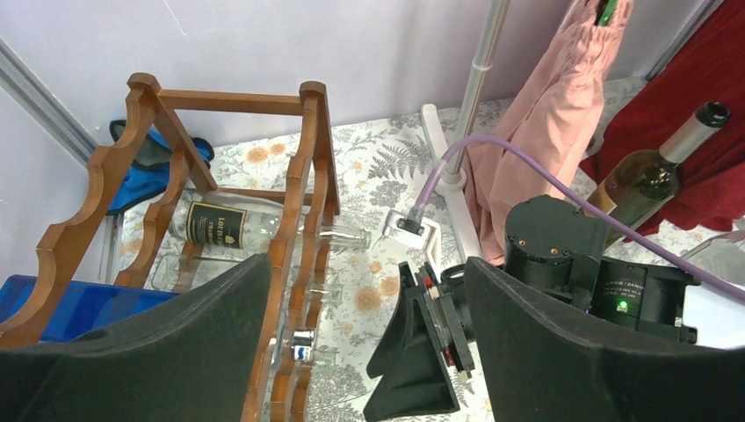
(1) How far is the pink garment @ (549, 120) from where the fingertips are? Use centimeters.
Solution: Roughly 26.8 centimeters.
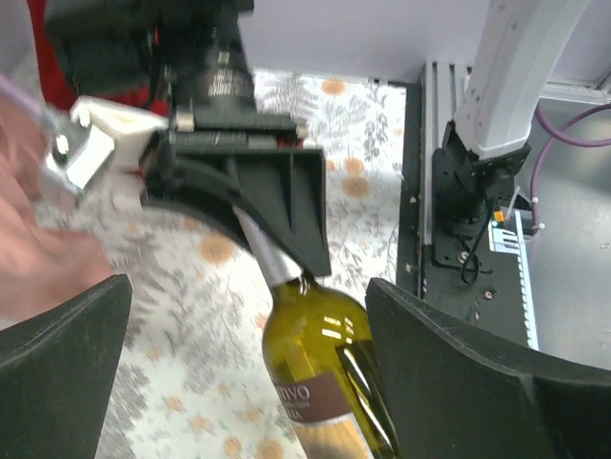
(2) How far is the wine bottle from where the fingertips are? Use centimeters.
Solution: Roughly 10.0 centimeters.
